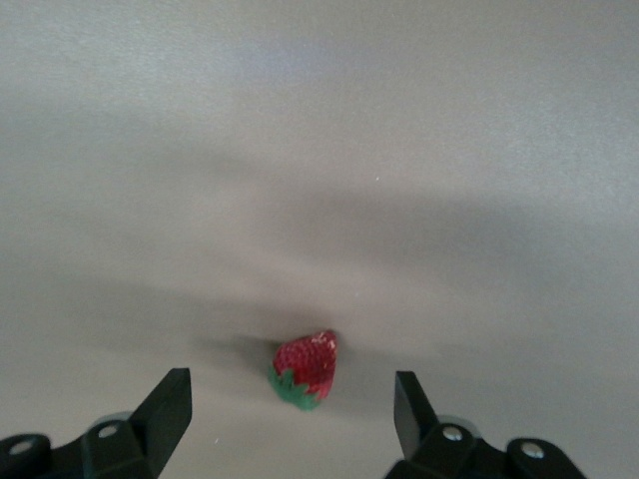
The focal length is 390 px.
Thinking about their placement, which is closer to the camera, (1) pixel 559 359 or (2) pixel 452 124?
(2) pixel 452 124

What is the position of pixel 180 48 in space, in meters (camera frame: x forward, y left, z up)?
(0.163, 0.060, 0.082)

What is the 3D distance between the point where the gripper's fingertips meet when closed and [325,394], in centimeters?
2.2

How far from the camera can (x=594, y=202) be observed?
7.00 inches

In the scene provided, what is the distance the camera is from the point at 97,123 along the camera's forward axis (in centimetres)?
17.0

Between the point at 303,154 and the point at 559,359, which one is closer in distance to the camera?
the point at 303,154

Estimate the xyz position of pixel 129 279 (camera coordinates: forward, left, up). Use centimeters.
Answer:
(18.8, 9.4, -1.9)

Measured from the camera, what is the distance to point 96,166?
17.5 cm

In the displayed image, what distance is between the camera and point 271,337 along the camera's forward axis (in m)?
0.196

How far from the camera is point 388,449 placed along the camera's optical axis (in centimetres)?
21.2

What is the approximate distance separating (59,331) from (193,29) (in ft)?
0.527

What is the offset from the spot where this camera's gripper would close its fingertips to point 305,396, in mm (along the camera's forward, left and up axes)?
(9, -3, -10)

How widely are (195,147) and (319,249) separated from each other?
0.074 m

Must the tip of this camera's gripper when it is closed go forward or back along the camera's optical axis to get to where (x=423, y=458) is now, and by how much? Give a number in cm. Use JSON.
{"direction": "back", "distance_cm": 6.9}

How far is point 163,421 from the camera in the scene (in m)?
0.124

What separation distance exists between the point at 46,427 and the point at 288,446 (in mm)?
132

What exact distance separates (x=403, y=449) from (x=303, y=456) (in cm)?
10.1

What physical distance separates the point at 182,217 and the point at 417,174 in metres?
0.111

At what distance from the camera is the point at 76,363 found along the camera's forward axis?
0.654 ft

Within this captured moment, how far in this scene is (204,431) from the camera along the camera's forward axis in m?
0.209

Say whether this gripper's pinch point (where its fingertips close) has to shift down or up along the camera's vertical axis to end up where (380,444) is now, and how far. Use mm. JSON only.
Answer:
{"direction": "down", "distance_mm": 52}

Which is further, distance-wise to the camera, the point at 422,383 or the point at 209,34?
the point at 422,383

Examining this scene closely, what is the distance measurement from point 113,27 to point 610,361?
0.932 ft

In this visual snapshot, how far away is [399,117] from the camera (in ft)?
0.555

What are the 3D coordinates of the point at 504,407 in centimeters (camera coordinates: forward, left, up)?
(20.5, -9.8, -8.9)
